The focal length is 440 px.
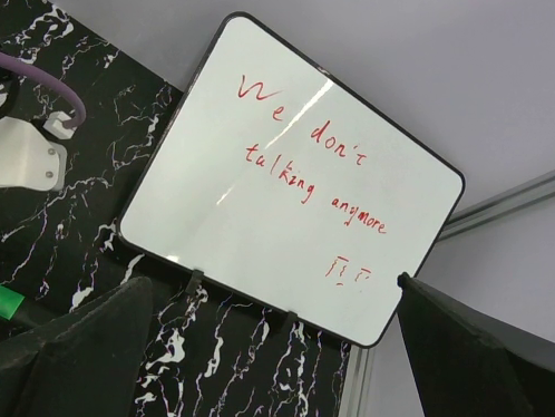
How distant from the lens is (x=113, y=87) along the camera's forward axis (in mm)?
614

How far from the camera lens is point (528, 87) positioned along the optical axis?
0.52m

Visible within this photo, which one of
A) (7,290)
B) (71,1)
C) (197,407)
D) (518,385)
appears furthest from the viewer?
(71,1)

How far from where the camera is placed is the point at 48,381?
0.269 feet

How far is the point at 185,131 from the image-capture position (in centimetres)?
50.5

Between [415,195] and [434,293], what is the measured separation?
20.59 inches

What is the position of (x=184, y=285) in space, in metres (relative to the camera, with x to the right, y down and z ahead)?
(-0.120, 0.100, 0.557)

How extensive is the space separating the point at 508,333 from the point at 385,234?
0.54 m

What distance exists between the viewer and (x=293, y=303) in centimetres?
59.1

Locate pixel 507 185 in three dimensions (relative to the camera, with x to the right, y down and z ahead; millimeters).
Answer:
(340, -33, 645)

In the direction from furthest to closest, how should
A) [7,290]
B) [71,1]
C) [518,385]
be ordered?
[71,1], [7,290], [518,385]

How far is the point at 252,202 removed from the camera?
1.791 ft

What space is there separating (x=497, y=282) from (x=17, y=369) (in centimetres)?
64.4

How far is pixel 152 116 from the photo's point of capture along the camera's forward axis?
63.0cm

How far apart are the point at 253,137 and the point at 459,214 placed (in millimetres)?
383

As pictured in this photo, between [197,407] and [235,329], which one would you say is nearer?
[197,407]

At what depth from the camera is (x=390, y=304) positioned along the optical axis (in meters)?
0.64

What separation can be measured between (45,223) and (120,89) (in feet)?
0.74

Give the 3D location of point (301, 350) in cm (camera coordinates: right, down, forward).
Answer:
(3.4, 20.3, 61.3)

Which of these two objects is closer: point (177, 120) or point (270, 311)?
point (177, 120)

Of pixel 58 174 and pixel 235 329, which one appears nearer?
pixel 58 174

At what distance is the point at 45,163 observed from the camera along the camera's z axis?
36.1 cm

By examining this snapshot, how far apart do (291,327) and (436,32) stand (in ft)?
1.36
